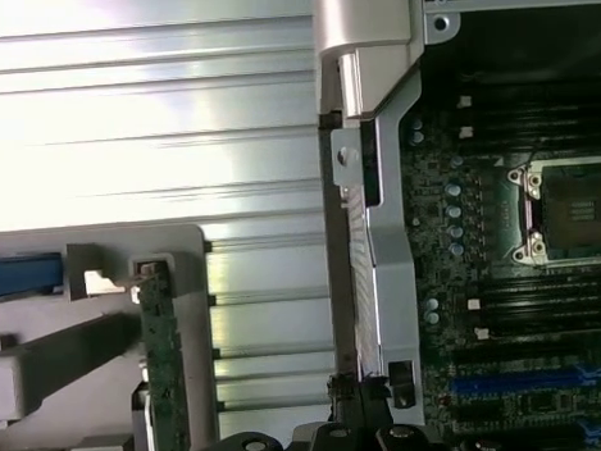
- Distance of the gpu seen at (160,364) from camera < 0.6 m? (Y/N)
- Y
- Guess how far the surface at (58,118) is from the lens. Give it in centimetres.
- 38.1 cm
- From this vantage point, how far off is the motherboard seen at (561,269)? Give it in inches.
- 13.5 in
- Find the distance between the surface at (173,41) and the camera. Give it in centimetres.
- 37.5 cm
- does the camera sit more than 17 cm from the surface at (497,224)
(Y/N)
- Y
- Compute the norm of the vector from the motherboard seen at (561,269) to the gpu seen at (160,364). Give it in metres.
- 0.276 m
